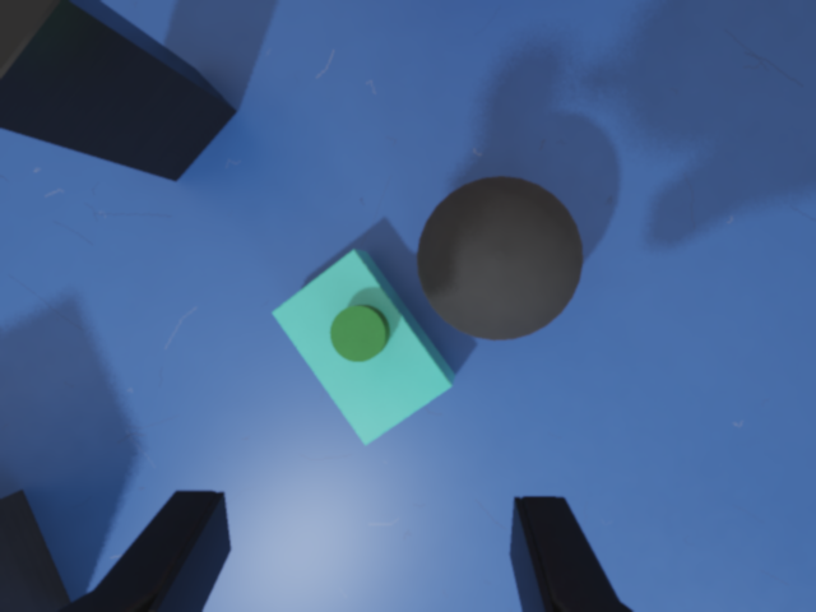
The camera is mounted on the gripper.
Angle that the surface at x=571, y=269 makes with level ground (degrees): 57
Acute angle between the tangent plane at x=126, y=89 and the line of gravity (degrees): 0
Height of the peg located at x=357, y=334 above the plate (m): 0.01
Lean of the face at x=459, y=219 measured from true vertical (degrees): 53
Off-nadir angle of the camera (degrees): 9
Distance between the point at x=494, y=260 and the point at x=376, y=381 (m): 0.07
